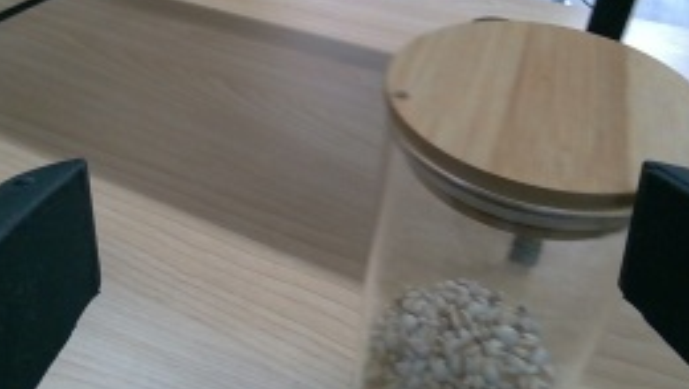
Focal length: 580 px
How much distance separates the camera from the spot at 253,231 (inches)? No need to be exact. 12 in
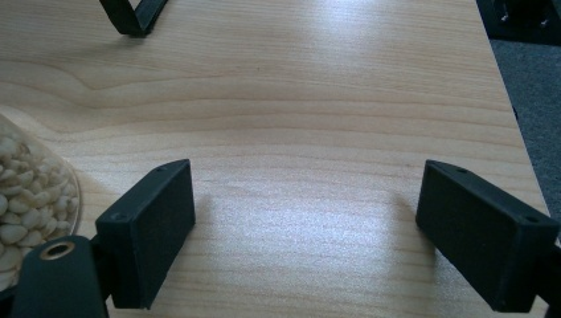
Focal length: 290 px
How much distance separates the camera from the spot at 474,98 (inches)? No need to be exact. 5 in
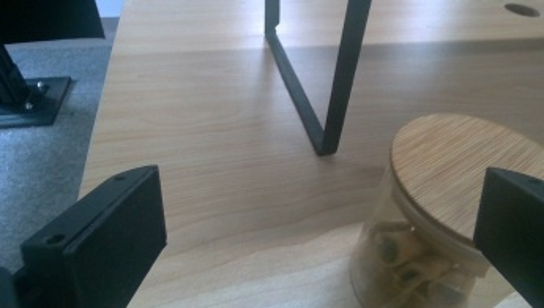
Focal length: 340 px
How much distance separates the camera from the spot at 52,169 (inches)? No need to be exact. 41 in
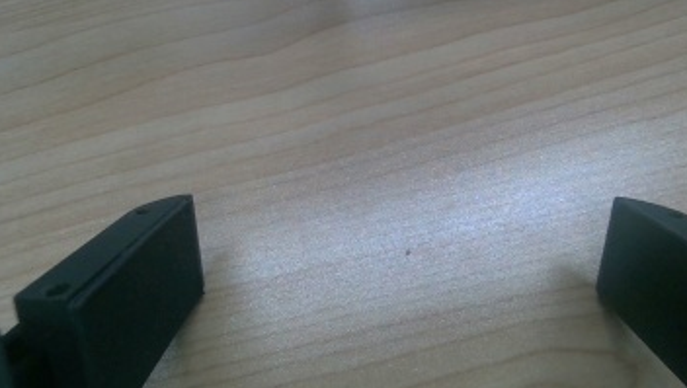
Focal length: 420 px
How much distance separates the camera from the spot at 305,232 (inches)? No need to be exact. 4 in
